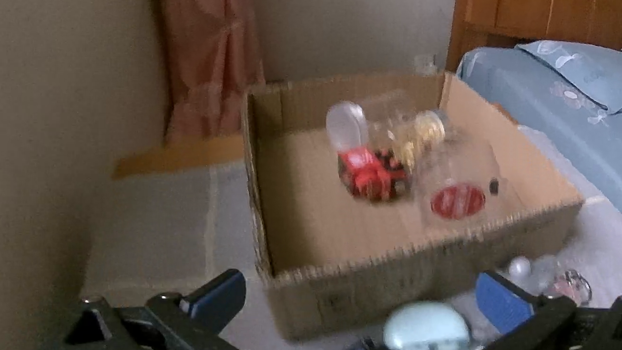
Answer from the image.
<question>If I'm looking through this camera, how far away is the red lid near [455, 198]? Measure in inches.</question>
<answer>approx. 10.2 inches</answer>
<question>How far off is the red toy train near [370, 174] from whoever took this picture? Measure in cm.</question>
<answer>approx. 29.8 centimeters</answer>
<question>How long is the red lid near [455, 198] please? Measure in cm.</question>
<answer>approx. 4.4 centimeters</answer>
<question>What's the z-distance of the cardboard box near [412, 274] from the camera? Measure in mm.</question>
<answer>approx. 214 millimeters</answer>
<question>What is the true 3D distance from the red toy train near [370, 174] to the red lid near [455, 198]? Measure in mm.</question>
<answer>approx. 76 millimeters</answer>
